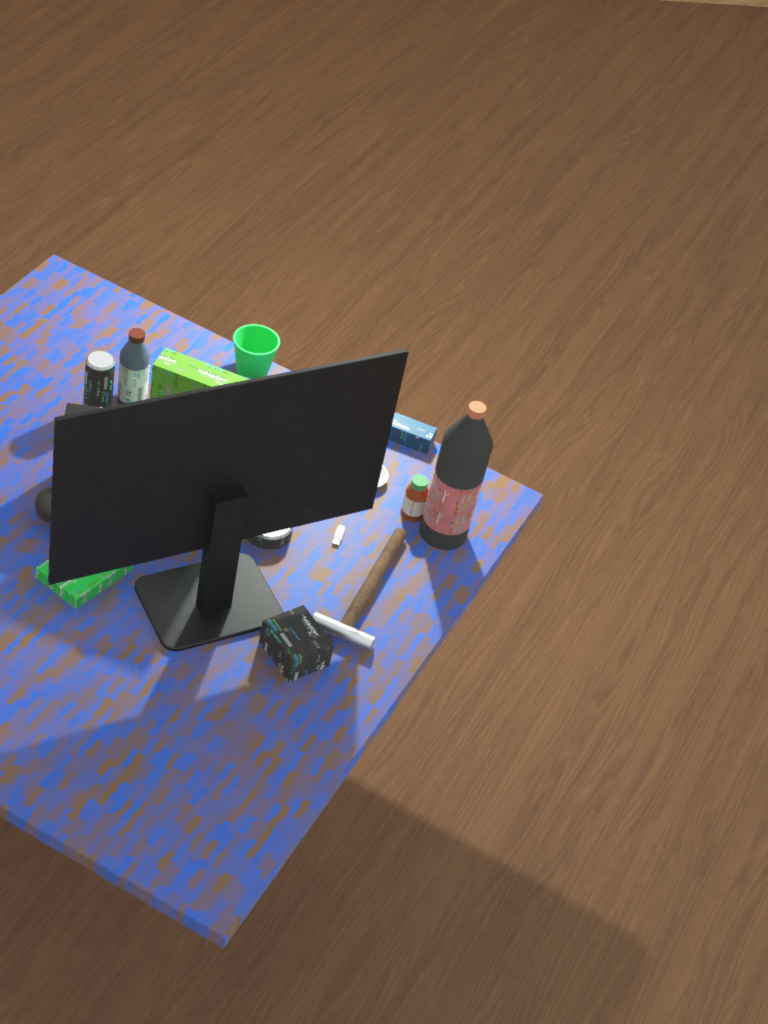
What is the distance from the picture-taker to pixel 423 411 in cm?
438.0

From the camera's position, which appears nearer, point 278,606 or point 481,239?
point 278,606

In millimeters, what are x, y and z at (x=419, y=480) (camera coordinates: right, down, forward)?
(64, -57, 3067)

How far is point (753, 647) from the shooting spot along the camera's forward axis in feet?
13.09

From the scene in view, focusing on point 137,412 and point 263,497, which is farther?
point 263,497

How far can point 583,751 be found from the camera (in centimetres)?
368.7

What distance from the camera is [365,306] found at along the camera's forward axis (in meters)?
4.64

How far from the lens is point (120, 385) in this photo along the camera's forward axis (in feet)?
10.39

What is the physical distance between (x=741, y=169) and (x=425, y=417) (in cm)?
173.3

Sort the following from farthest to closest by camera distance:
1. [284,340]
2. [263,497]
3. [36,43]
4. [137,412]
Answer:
[36,43] > [284,340] > [263,497] > [137,412]

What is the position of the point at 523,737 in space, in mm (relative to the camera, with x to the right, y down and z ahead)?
(302, 488, 3687)

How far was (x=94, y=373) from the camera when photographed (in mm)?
3073

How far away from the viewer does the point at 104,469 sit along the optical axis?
100.06 inches

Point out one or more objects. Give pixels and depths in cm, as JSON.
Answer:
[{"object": "box", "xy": [296, 643], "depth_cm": 279.2}, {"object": "bottle", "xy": [457, 480], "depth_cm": 295.4}]

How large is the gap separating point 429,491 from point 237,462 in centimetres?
48.1

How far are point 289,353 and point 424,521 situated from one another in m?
1.49

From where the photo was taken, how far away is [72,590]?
9.293 ft

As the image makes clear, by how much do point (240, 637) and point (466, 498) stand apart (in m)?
0.47
